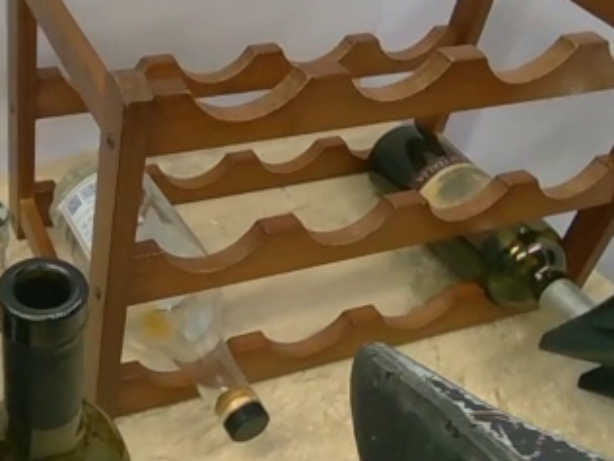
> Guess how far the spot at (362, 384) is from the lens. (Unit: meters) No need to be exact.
0.15 meters.
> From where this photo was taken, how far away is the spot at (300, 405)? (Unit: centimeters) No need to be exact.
62 centimeters.
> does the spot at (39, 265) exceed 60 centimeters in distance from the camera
No.
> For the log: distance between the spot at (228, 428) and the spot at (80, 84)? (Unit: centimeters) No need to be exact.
23 centimeters.
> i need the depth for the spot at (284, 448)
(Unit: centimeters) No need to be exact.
59 centimeters.
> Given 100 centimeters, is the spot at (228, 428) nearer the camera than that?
Yes.
